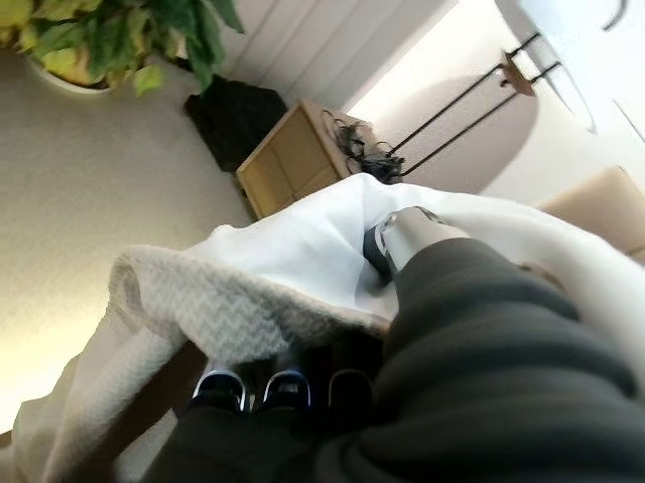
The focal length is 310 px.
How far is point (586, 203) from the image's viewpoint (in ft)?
1.568

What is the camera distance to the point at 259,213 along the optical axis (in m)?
0.842

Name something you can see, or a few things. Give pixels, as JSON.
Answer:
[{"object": "duvet", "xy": [291, 253]}]

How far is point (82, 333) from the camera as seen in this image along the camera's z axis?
1.667 ft
